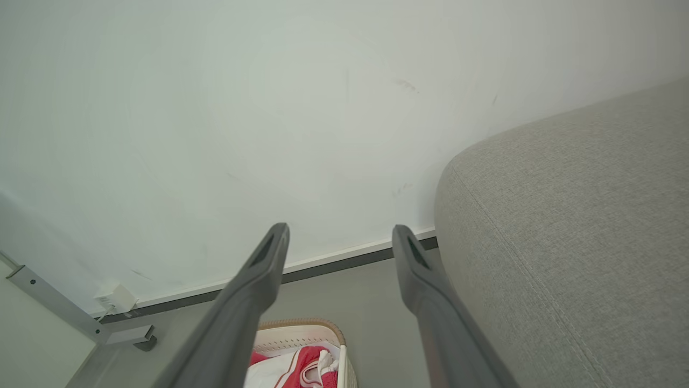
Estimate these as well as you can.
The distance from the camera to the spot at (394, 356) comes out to 20.7 inches.
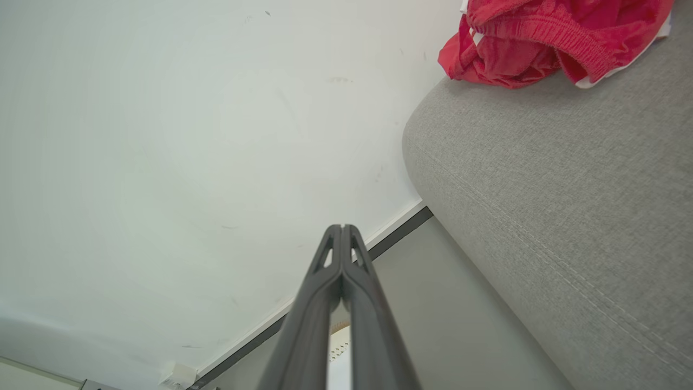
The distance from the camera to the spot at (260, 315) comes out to 32.7 inches.
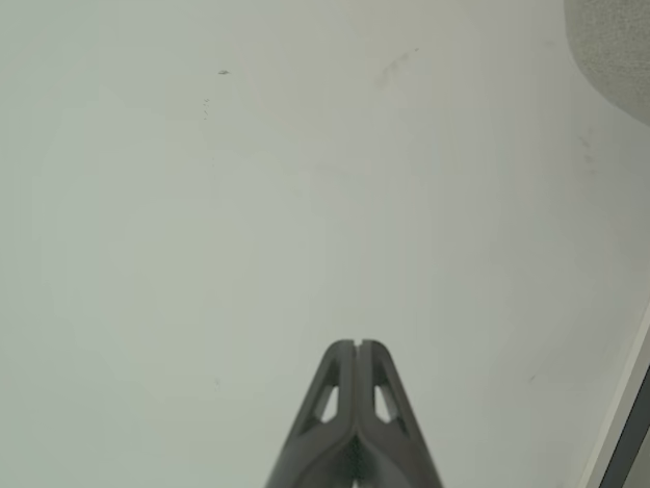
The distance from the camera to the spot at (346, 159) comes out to 21.4 inches.
